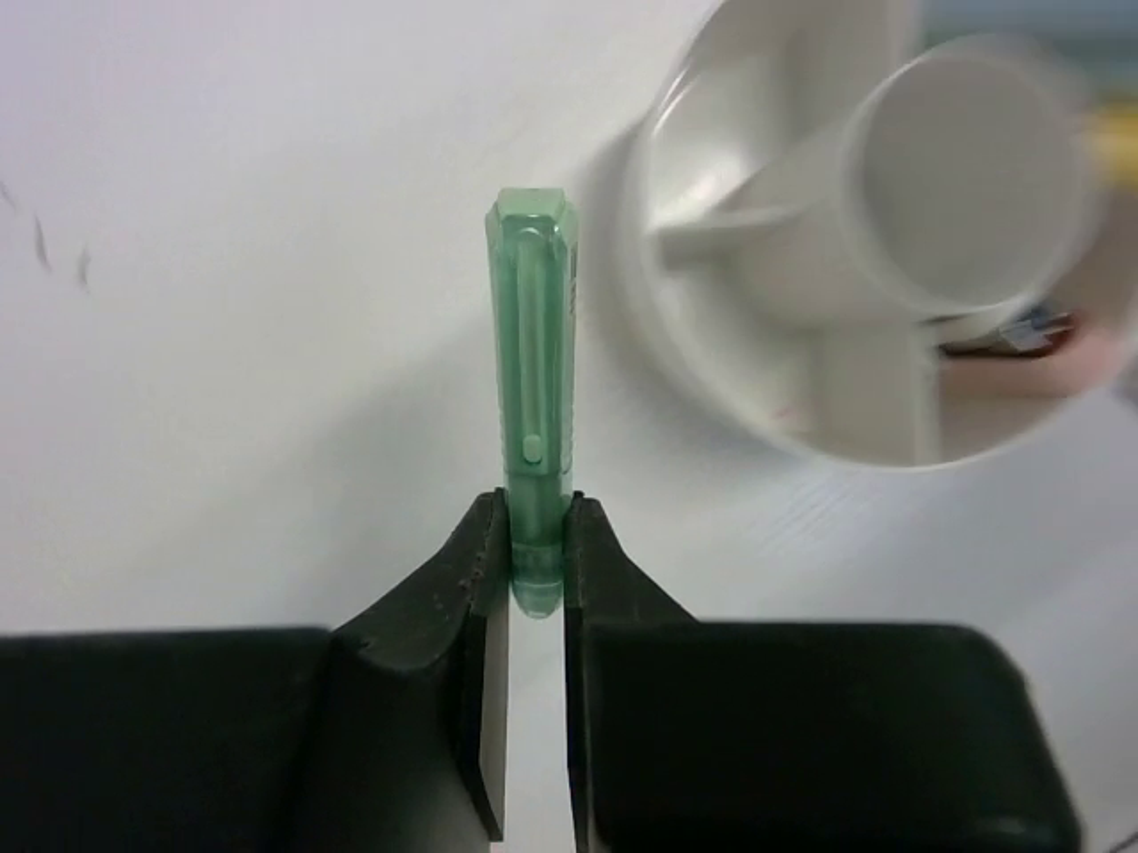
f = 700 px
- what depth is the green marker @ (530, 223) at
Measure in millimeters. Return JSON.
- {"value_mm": 112}
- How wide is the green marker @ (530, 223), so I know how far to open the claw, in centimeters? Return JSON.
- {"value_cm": 1.4}
